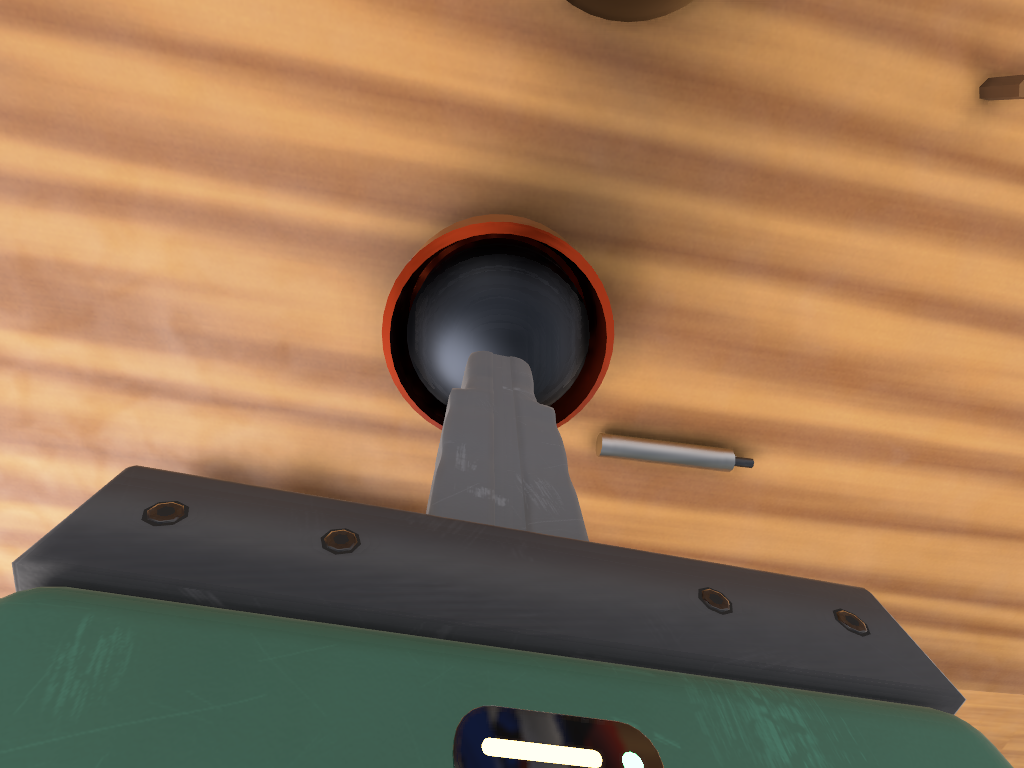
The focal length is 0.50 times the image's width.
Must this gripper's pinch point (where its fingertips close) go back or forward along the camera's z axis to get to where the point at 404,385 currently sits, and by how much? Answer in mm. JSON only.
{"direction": "forward", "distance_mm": 46}

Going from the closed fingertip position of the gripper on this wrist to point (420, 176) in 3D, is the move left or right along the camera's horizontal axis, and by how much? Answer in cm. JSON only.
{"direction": "left", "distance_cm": 3.8}

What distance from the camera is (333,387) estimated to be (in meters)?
0.294

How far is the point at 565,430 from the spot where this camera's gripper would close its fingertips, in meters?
0.133

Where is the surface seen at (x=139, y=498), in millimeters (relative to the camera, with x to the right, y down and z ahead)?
(-46, 14, 64)

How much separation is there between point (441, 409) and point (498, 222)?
0.091 meters

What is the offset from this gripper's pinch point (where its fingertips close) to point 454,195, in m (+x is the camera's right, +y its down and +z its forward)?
(-0.022, -0.093, 0.072)

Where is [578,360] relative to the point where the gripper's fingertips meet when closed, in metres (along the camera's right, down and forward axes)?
(0.035, -0.011, 0.042)

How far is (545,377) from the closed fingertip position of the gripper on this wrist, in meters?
0.038

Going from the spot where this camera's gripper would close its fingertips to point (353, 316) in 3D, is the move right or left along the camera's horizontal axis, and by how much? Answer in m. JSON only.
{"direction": "left", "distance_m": 0.078}

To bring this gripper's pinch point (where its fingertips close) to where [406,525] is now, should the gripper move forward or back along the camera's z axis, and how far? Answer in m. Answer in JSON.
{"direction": "back", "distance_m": 0.114}

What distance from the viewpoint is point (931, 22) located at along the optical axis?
0.238 m

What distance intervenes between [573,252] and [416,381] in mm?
95

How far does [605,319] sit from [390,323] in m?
0.090

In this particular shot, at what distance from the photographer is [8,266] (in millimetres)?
263

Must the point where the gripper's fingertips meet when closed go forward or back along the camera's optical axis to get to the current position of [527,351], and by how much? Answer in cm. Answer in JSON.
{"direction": "forward", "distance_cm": 2.6}

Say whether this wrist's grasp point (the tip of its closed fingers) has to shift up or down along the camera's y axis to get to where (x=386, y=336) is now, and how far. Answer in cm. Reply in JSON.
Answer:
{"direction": "up", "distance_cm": 2.1}

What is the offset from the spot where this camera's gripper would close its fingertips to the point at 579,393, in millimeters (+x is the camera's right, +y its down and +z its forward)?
(38, 4, 58)

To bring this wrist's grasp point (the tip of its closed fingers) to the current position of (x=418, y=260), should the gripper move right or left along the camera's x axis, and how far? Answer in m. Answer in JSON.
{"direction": "left", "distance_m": 0.031}

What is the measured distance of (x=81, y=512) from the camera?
60mm
